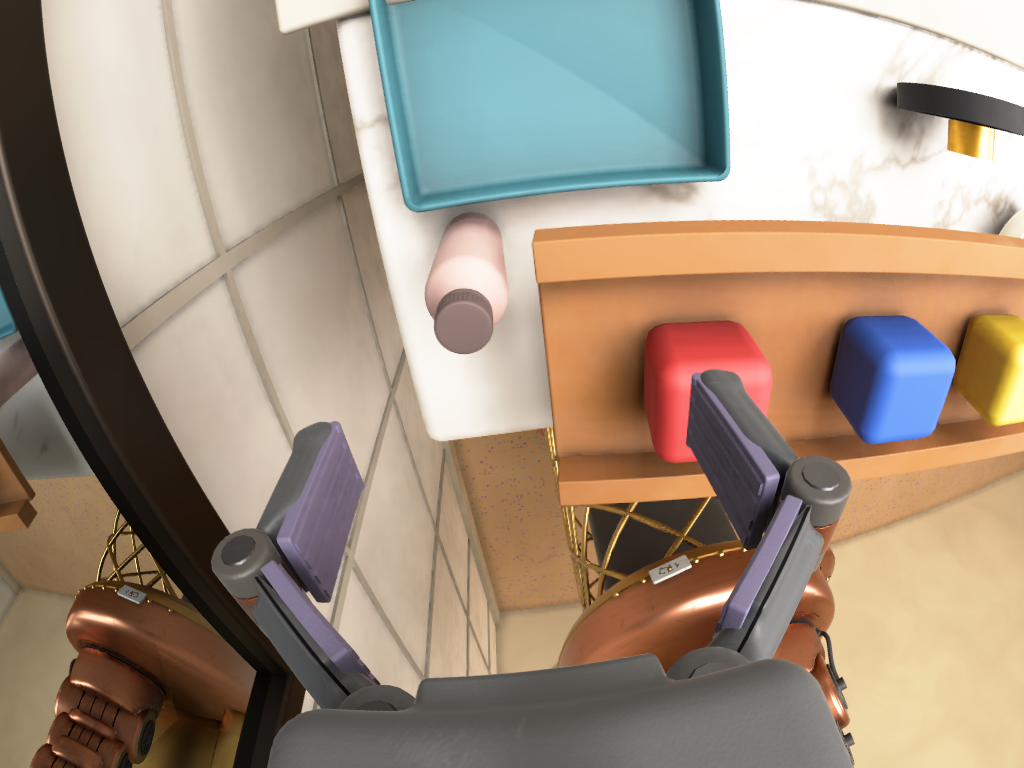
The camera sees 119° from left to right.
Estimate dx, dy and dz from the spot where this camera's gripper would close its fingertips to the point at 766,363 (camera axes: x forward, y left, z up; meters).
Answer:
(0.049, -0.102, 0.022)

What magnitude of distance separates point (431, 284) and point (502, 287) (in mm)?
29

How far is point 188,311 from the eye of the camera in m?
0.34

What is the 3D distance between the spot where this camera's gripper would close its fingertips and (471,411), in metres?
0.22

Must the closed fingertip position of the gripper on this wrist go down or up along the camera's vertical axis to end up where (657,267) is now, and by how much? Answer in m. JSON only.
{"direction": "up", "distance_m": 0.060}

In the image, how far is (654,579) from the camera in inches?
18.70

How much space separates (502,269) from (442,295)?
0.03m

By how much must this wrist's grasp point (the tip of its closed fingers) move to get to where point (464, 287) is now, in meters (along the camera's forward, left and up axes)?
(0.054, 0.021, 0.051)

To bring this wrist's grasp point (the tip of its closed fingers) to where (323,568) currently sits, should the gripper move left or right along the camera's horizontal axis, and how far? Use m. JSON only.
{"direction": "left", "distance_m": 0.046}

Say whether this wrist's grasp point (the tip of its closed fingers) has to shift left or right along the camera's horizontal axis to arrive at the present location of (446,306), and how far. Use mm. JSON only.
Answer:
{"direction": "left", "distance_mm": 25}

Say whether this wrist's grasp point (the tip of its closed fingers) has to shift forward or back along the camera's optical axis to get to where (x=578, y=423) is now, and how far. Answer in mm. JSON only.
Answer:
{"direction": "forward", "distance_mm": 128}

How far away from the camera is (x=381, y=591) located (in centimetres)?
69.8

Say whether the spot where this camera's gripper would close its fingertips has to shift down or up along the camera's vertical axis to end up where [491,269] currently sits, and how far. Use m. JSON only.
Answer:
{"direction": "up", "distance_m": 0.060}

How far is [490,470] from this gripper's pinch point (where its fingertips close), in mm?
1463

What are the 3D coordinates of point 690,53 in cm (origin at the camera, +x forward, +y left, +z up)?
(22.8, -10.3, 19.1)

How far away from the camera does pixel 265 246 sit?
1.581 feet

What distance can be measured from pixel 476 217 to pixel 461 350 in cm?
11.5

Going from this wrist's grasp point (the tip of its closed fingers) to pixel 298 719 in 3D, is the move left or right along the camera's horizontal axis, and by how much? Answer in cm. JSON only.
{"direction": "left", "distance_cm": 2.9}

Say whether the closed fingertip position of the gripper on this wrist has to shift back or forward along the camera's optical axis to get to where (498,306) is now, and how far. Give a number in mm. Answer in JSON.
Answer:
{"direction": "forward", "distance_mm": 66}

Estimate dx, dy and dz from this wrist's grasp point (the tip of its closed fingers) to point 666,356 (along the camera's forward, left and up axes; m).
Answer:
(0.061, -0.062, 0.025)
